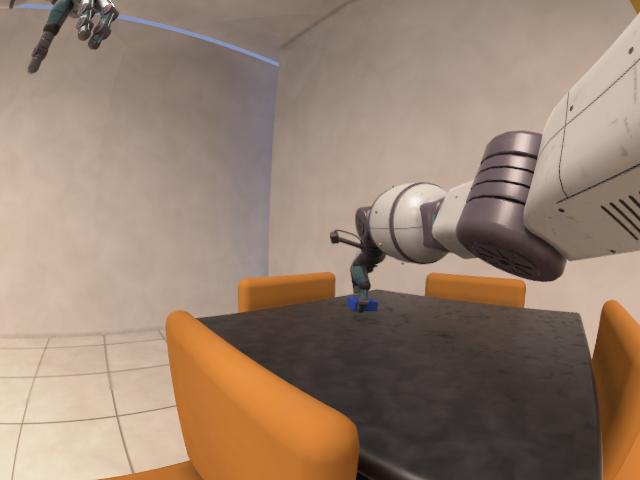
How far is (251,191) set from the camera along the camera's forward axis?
3343 mm

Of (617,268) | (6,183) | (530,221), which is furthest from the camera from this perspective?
(6,183)

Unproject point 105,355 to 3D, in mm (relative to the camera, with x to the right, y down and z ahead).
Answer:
(-1750, 942, 1759)

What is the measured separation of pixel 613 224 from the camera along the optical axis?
0.095 meters

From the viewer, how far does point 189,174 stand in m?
2.802

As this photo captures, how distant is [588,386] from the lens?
0.890 feet

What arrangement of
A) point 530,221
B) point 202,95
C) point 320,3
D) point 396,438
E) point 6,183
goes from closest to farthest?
1. point 530,221
2. point 396,438
3. point 6,183
4. point 320,3
5. point 202,95

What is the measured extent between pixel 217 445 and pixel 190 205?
2.888 meters

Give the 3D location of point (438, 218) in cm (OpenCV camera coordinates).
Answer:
(15.4, -2.8, 35.2)

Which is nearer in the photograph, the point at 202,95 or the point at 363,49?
the point at 363,49

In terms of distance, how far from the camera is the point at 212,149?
9.741 ft

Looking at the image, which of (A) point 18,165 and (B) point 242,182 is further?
(B) point 242,182

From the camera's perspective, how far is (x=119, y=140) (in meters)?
2.244

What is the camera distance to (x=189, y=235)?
2.830 metres

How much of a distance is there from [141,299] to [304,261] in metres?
1.703

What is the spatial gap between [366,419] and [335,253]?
2.052 metres

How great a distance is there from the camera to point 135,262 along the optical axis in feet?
7.962

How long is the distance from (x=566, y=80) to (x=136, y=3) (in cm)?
374.4

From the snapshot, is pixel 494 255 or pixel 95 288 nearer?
pixel 494 255

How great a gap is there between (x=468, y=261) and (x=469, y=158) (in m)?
0.623

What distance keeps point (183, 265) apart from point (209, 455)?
9.059 ft

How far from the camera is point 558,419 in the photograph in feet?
0.745

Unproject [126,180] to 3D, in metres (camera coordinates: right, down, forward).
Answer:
(-1.893, -0.582, 2.335)
